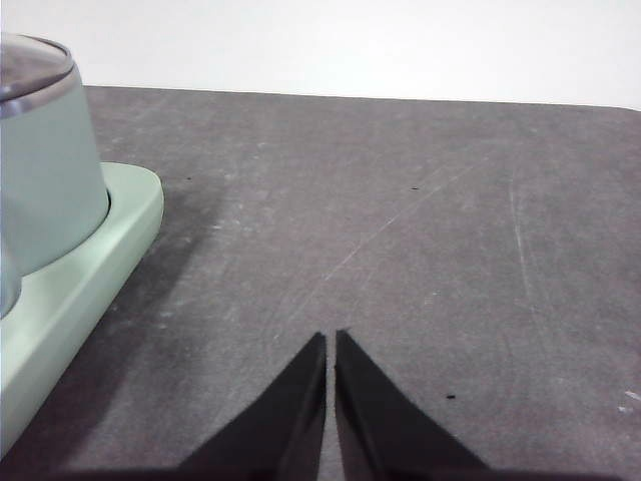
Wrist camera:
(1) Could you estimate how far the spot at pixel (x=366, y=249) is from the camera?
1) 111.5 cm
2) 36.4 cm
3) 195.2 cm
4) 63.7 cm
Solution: 2) 36.4 cm
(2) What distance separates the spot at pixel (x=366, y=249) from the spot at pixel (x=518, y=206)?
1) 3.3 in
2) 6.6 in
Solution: 2) 6.6 in
